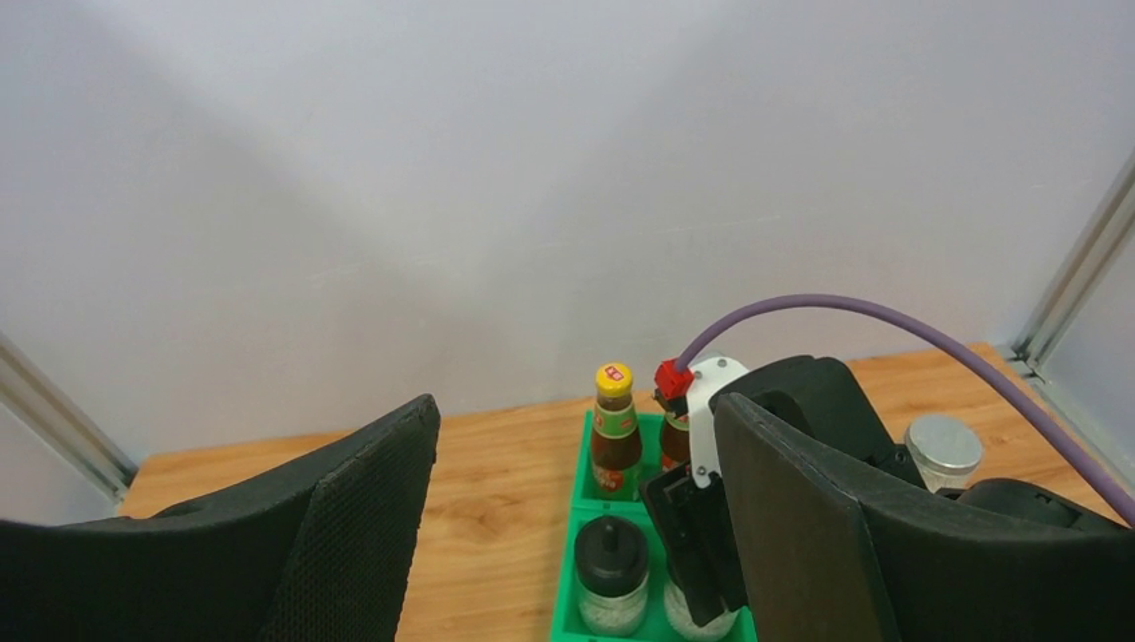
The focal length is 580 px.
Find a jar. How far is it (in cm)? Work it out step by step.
Pixel: (612, 554)
Edge pixels: (577, 576), (647, 576)
Apparent size = 647 - 577 = 70 px
Actual size ~ 5.6 cm
Depth = focal length * actual size / apparent size = 580 * 5.6 / 70 = 46.4 cm
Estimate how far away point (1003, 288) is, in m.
0.714
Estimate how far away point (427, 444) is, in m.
0.136
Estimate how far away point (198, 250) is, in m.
0.544
